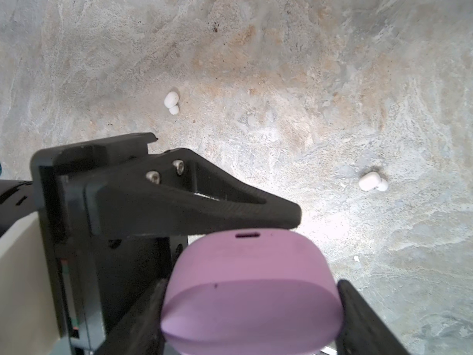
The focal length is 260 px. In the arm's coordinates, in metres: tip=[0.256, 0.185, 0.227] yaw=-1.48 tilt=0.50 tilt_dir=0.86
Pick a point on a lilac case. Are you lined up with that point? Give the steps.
Lilac case: at (250, 282)
Where the gripper would land: (249, 291)
Gap right in the picture ≈ 0.006 m
Gap up in the picture ≈ 0.014 m
Picture right, in the arm's axes = (cos(yaw), sin(yaw)) = (cos(-1.48), sin(-1.48)) = (0.091, -0.996)
Picture up, in the arm's axes = (-sin(yaw), cos(yaw)) = (0.996, 0.091)
Move = gap right × picture right + gap up × picture up = 0.006 × (0.091, -0.996) + 0.014 × (0.996, 0.091) = (0.014, -0.005) m
Target = tip + move = (0.256, 0.185) + (0.014, -0.005) = (0.270, 0.180) m
Distance to move = √(0.014² + (-0.005)²) = 0.015 m
Lined up (within 0.02 m)? 0.015 < 0.02, so yes
